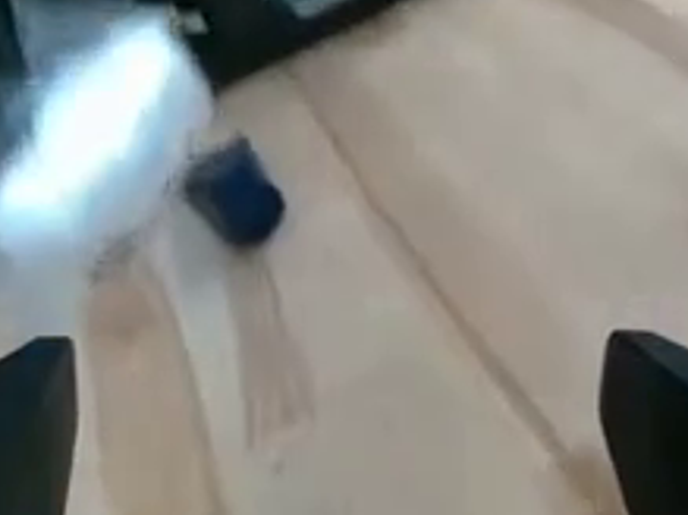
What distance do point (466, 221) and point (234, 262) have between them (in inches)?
4.15

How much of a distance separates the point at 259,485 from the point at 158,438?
5.3cm

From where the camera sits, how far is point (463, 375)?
35.3 cm

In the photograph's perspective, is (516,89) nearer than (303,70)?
Yes

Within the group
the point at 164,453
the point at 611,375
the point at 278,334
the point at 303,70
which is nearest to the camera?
the point at 611,375

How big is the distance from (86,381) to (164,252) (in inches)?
3.21

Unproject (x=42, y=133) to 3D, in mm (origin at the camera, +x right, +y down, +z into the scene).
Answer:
(-62, -26, 205)

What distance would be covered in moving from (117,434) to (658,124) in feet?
0.814

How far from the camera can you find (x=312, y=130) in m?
0.520

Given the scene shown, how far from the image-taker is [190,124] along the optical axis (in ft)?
0.725

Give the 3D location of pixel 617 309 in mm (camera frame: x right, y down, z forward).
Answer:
(91, 17, 353)

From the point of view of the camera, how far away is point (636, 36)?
0.482 metres

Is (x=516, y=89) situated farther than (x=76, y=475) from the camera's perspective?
Yes

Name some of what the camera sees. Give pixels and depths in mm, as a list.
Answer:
- packet [89, 130]: 205 mm

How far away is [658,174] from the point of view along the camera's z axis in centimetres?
40.0

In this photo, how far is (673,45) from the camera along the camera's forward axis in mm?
464

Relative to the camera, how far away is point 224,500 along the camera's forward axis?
0.344m

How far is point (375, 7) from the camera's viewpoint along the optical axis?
59.5 centimetres
